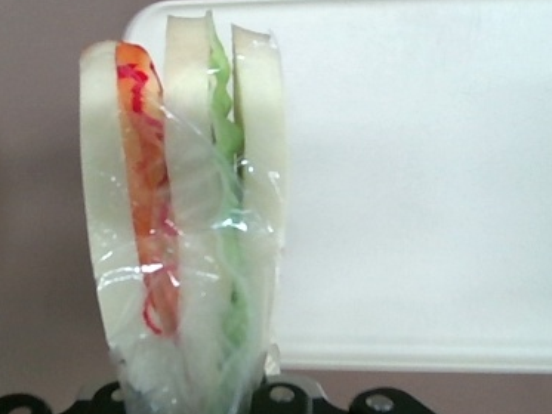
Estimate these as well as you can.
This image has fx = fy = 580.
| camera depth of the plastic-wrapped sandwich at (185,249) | 13.5 centimetres |
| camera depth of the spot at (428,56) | 36.9 centimetres |
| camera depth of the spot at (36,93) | 39.3 centimetres |
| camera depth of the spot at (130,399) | 12.9 centimetres |
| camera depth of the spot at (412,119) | 38.1 centimetres |
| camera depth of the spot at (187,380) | 12.9 centimetres |
